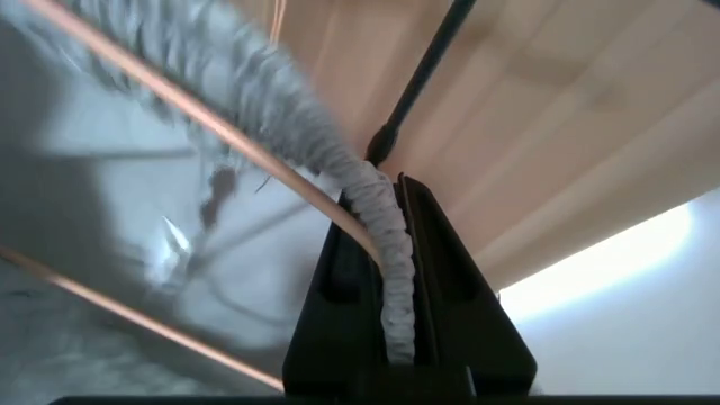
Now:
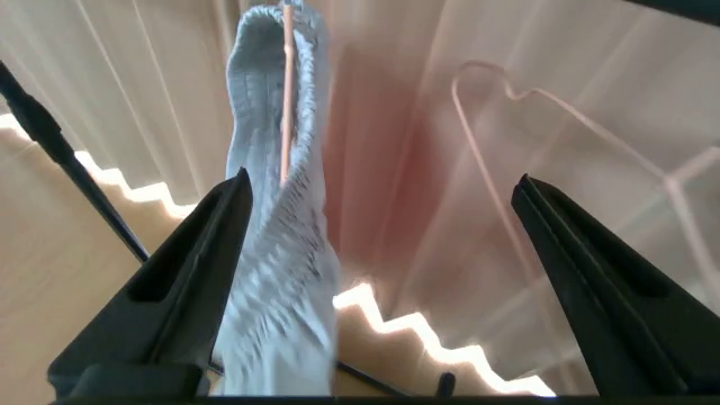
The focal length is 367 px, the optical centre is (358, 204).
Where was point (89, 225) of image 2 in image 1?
out of view
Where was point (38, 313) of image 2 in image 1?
out of view
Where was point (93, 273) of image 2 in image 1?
out of view
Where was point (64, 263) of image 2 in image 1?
out of view
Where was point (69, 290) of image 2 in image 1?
out of view
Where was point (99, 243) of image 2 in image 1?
out of view
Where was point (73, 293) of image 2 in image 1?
out of view
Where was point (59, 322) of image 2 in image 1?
out of view
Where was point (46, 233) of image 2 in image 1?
out of view
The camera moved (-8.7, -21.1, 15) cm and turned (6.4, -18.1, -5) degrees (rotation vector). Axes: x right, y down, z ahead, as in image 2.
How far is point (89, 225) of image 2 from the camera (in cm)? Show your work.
Same point in image 1: out of view, so can't triangulate
Estimated depth ≈ 109.8 cm
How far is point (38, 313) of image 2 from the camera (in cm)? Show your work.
Same point in image 1: out of view, so can't triangulate
Estimated depth ≈ 96.0 cm
